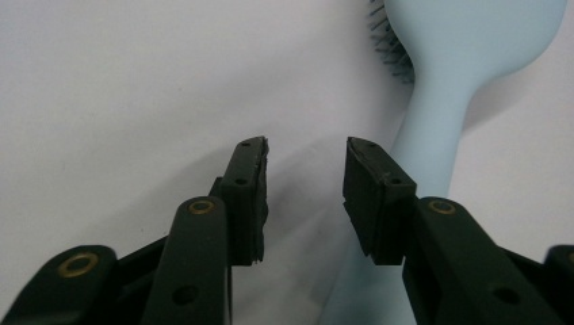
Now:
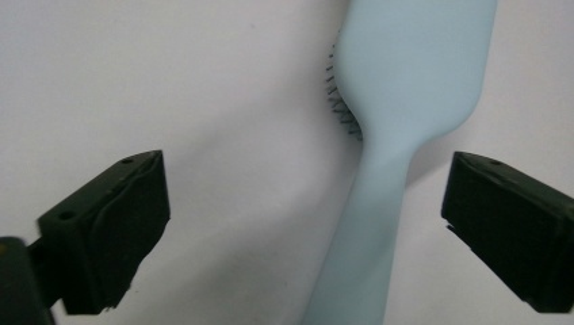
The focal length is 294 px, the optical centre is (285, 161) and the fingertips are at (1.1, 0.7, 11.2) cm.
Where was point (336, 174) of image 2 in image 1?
[380, 116]
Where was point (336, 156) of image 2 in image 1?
[379, 99]
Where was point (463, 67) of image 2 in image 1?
out of view
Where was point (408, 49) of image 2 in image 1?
out of view
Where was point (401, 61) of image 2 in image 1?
out of view
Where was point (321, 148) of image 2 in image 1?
[362, 90]
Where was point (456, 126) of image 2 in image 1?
[525, 65]
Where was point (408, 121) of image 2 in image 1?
[470, 54]
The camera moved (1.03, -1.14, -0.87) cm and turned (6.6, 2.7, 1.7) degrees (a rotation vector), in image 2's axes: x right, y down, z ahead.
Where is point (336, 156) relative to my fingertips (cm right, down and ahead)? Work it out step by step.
Match in image 1: (379, 99)
Lens distortion: small
Without the rotation = (379, 99) rotated by (-6.6, -2.7, -1.7) degrees = (361, 132)
Disparity in x = 361 - 336 = 25 px
Pixels from centre = 361 - 285 = 76 px
Depth = (focal length * move right - pixels from centre * move ahead) / disparity = (294 * 1.03 - 76 * (-0.87)) / 25 = (302.82 - (-66.12)) / 25 = 368.94 / 25 = 14.8 cm
Right of the camera = (x - centre x) * depth / focal length = (336 - 285) * 14.8 / 294 = 2.6 cm
Down from the camera = (y - centre y) * depth / focal length = (156 - 161) * 14.8 / 294 = -0.3 cm
Offset = (right, down, depth) - fingertips = (2.6, -0.3, 14.8) - (1.1, 0.7, 11.2) = (1.5, -1.0, 3.6) cm
Is that point where the fingertips would close? no
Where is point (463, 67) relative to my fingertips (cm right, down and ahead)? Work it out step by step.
Match in image 1: out of view, so can't triangulate
Depth by eye: about 13.0 cm
Right of the camera = (x - centre x) * depth / focal length = (463 - 285) * 13.0 / 294 = 7.9 cm
Down from the camera = (y - centre y) * depth / focal length = (67 - 161) * 13.0 / 294 = -4.2 cm
Offset = (right, down, depth) - fingertips = (7.9, -4.2, 13.0) - (1.1, 0.7, 11.2) = (6.8, -4.9, 1.8) cm
Is that point where the fingertips would close? no
